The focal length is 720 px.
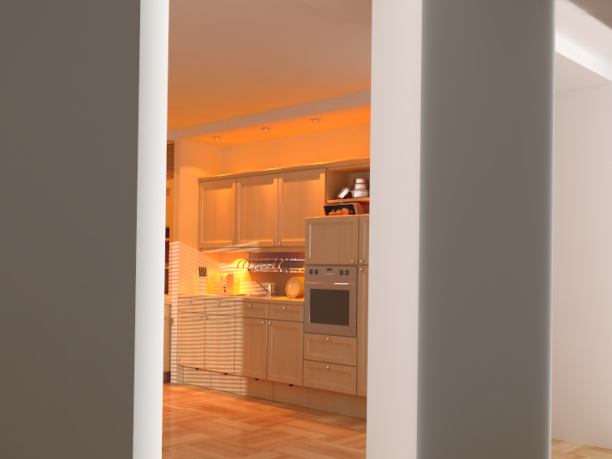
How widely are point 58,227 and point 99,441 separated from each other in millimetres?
701

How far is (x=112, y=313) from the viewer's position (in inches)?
81.8

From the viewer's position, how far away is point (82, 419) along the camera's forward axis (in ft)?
7.10

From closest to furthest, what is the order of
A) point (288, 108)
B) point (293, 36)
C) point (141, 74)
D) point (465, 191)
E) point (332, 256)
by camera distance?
1. point (141, 74)
2. point (465, 191)
3. point (293, 36)
4. point (332, 256)
5. point (288, 108)

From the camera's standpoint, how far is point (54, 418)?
89.6 inches

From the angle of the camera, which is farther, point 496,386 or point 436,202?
point 496,386

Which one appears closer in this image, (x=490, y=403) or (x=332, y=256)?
(x=490, y=403)

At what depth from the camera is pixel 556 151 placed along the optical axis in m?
5.52

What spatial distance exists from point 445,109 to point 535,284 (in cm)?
115

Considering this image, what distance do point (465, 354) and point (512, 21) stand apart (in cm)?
162

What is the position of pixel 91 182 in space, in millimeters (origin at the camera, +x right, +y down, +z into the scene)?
(-660, -144, 2183)

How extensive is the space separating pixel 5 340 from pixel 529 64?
2771mm

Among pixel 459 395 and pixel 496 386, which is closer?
pixel 459 395

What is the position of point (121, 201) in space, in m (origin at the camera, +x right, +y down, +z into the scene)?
(-0.53, -0.08, 2.07)

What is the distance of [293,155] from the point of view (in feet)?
24.1

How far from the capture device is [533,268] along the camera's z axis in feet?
12.1

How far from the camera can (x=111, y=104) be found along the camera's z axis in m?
2.13

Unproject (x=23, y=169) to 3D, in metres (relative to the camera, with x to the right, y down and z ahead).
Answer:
(-0.99, -0.21, 2.49)

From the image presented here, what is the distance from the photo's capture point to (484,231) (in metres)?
3.31

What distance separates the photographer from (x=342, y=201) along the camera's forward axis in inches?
251

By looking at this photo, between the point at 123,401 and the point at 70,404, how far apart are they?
0.97ft

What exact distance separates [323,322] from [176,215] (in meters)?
2.30

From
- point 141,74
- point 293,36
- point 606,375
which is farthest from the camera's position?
point 606,375
